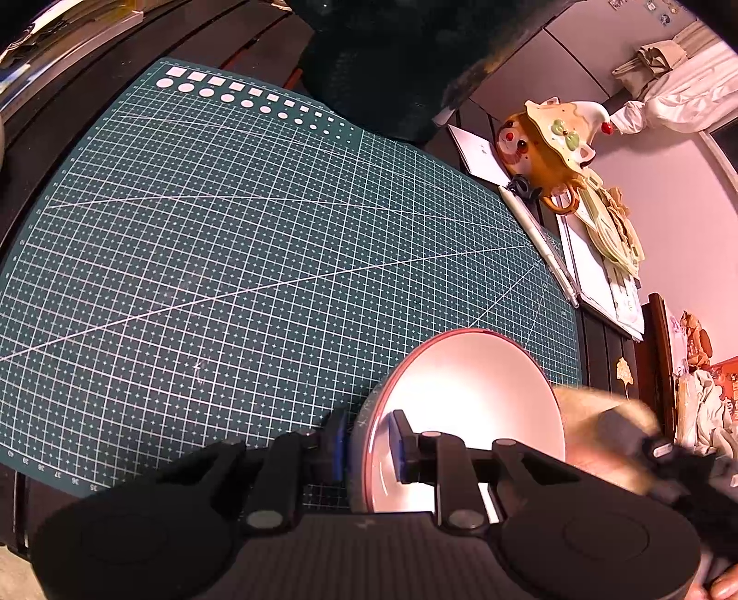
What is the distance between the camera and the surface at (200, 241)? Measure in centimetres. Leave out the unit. 12.3
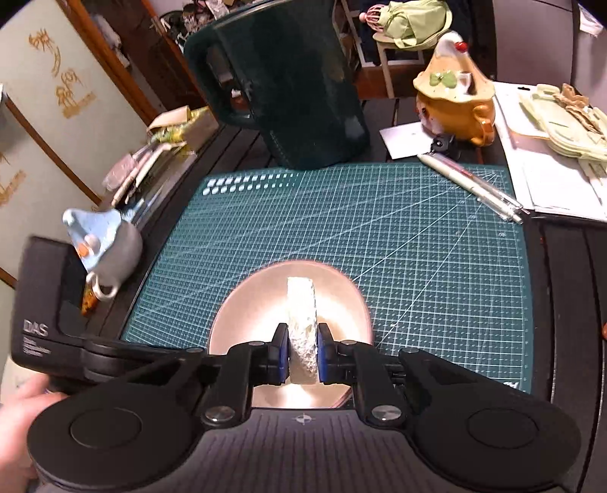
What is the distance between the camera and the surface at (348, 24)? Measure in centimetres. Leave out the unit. 137.4
